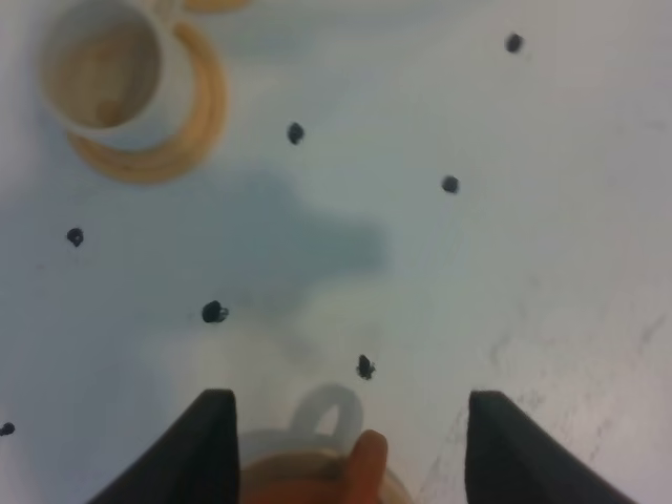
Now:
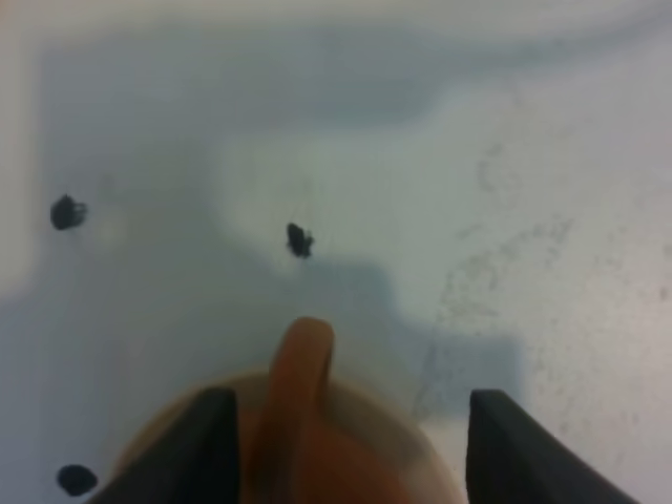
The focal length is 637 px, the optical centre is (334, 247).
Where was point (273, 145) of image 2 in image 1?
[376, 305]
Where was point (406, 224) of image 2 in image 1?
[455, 380]
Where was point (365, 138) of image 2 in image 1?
[440, 316]
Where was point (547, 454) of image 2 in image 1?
on the gripper
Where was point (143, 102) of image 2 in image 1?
[292, 253]
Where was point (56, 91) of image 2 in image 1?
[231, 229]
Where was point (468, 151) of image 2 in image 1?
[506, 343]
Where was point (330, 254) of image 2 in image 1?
[399, 388]
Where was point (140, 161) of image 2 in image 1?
[280, 292]
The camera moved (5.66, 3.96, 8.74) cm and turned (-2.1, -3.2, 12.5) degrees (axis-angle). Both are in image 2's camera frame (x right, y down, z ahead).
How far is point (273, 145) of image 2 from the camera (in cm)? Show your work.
Same point in image 1: (376, 305)
Lens distortion: small
Without the rotation = (376, 305) rotated by (2.1, 3.2, -12.5) degrees = (421, 268)
Disparity in x = 421 - 273 = 148 px
Pixels from centre = 421 - 334 = 87 px
Depth = (focal length · move right - pixels from centre · move ahead) / disparity = (637 · 5.66 - 87 · 8.74) / 148 = (3605.42 - 760.38) / 148 = 2845.04 / 148 = 19.2 cm
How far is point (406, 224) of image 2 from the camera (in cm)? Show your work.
Same point in image 1: (455, 380)
Lens distortion: small
Without the rotation = (455, 380) rotated by (2.1, 3.2, -12.5) degrees = (515, 324)
Disparity in x = 515 - 406 = 109 px
Pixels from centre = 515 - 334 = 181 px
Depth = (focal length · move right - pixels from centre · move ahead) / disparity = (637 · 5.66 - 181 · 8.74) / 109 = (3605.42 - 1581.94) / 109 = 2023.48 / 109 = 18.6 cm
